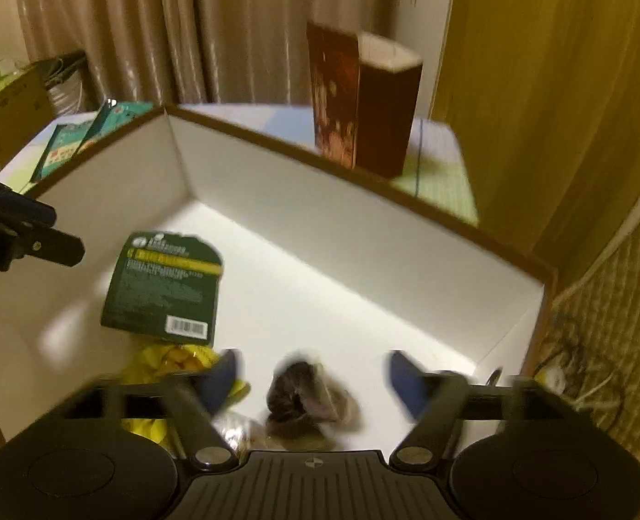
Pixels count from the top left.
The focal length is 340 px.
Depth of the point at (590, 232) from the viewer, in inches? In this image, the depth of the point at (590, 232) is roughly 22.7 in.
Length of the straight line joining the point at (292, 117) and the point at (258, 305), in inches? The 3D distance between the point at (292, 117) and the point at (258, 305) comes to 12.8 in.
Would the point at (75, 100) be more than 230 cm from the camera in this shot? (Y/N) N
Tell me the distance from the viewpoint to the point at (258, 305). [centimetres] The point at (258, 305) has a depth from the camera of 27.2 cm.
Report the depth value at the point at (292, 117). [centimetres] The point at (292, 117) is at a depth of 48.1 cm.
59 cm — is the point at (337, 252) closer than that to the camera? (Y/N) Y
